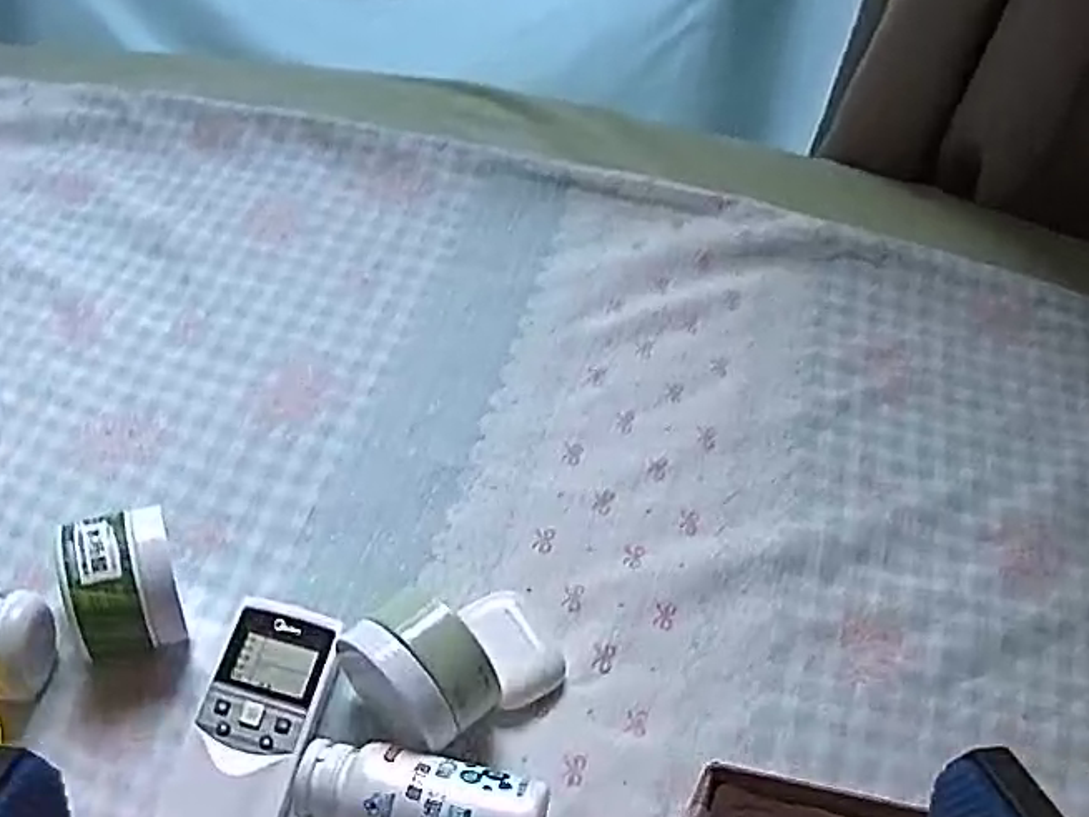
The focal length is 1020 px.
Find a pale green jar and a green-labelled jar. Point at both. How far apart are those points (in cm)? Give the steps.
Pale green jar: pixel (418, 658), depth ≈ 44.7 cm
Green-labelled jar: pixel (123, 583), depth ≈ 44.6 cm
Difference across the image ≈ 14.0 cm
Depth difference = 44.7 - 44.6 = 0.1 cm
Straight-line distance = sqrt(difference across the image^2 + depth difference^2) = sqrt(14.0^2 + 0.1^2) = 14.0 cm
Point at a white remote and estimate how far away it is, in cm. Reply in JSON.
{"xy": [243, 766], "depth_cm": 43.7}
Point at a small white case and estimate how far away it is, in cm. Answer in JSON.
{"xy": [514, 649], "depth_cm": 47.6}
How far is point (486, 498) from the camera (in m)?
0.544
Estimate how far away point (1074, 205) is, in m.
0.739
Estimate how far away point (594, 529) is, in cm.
53.2
